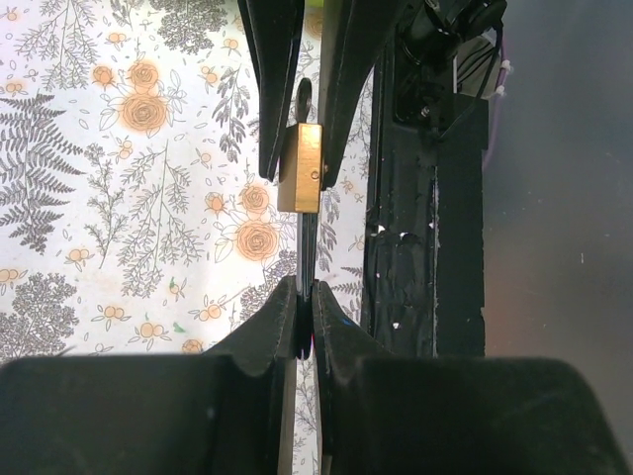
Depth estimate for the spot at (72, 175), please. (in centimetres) 36.2 cm
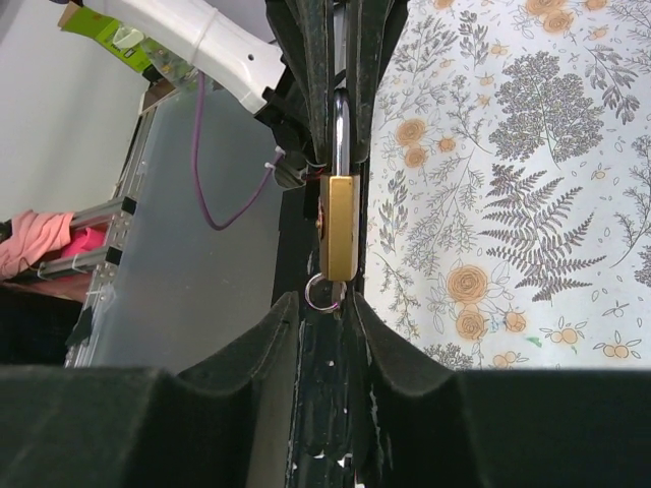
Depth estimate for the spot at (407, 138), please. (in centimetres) 50.5 cm
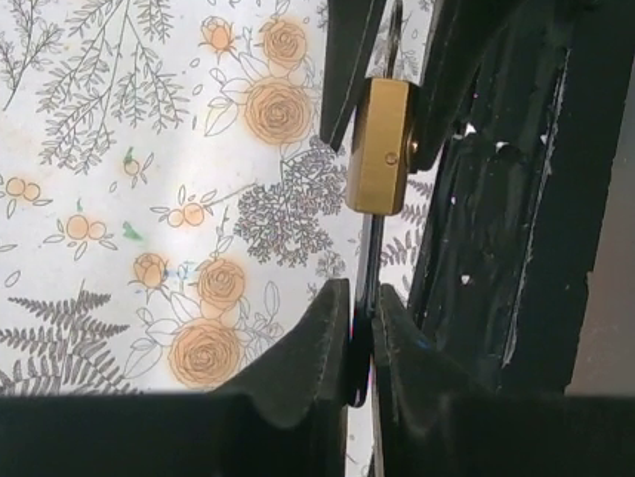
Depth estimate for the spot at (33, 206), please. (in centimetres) 31.8 cm
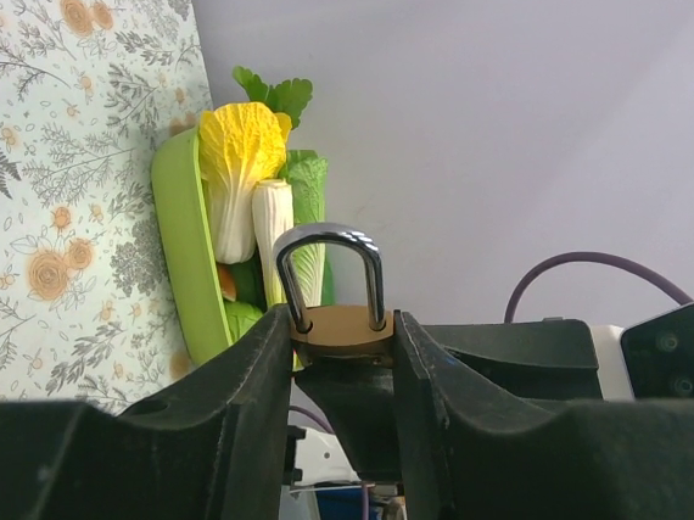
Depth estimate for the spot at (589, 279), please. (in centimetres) 72.9 cm
